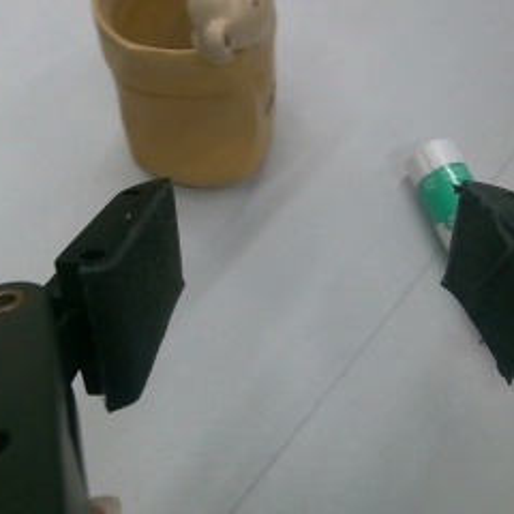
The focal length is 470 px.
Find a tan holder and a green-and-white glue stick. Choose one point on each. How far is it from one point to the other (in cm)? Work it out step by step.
Tan holder: at (198, 103), depth ≈ 17.9 cm
Green-and-white glue stick: at (437, 168), depth ≈ 21.3 cm
Gap in the image plane ≈ 10.5 cm
Depth gap = 21.3 - 17.9 = 3.4 cm
Distance = √(gap in the image plane² + depth gap²) = √(10.5² + 3.4²) = 11.0 cm
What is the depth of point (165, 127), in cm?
19.1
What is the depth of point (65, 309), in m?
0.081
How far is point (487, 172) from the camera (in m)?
0.237
